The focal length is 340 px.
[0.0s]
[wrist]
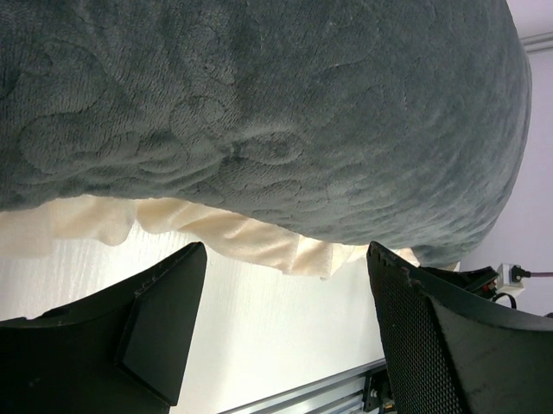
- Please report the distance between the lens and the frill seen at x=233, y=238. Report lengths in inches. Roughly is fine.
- Around 10 inches.
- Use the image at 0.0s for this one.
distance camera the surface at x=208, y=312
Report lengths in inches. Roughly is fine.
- Around 14 inches.
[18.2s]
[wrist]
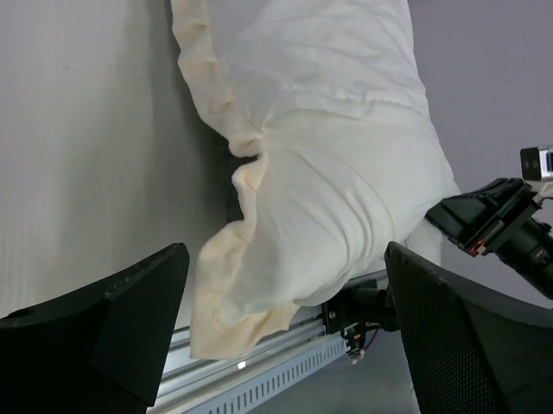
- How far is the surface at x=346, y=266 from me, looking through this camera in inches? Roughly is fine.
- Around 12 inches.
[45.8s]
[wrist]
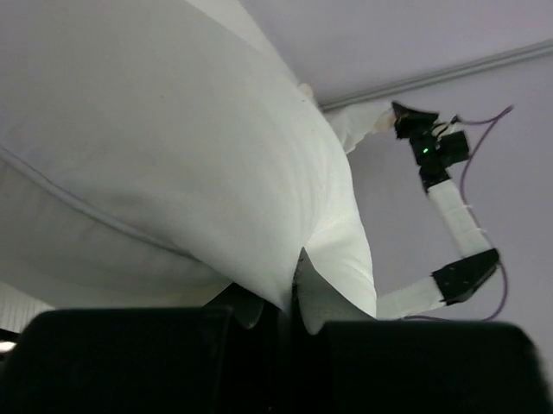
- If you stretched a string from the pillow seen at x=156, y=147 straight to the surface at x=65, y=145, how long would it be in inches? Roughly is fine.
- Around 1 inch.
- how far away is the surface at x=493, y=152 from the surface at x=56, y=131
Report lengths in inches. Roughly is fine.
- Around 44 inches.
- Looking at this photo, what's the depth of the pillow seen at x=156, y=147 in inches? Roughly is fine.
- Around 4 inches.
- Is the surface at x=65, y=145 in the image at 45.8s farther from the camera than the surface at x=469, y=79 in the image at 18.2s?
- Nope.
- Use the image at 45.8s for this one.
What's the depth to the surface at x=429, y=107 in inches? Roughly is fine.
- Around 43 inches.
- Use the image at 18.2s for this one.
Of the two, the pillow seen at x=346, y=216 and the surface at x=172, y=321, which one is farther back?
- The pillow seen at x=346, y=216.
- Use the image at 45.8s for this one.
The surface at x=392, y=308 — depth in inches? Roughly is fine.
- Around 28 inches.
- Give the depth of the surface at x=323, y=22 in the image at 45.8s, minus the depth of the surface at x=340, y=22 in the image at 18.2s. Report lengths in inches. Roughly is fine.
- 21 inches.
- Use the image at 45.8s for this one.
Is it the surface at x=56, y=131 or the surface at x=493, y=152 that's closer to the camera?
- The surface at x=56, y=131.
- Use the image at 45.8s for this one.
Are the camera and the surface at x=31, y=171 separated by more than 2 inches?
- Yep.
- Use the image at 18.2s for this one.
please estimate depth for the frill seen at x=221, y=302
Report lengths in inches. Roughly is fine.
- Around 10 inches.
